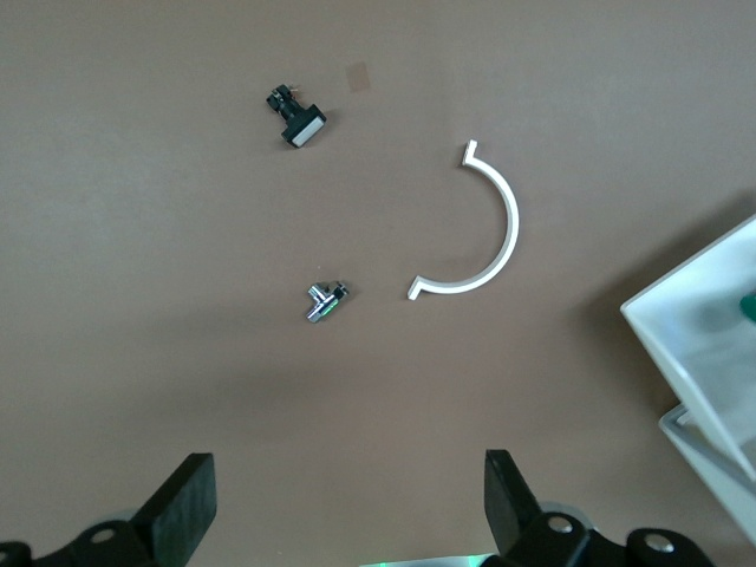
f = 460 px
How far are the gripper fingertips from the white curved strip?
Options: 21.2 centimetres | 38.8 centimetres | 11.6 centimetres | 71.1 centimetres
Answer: 38.8 centimetres
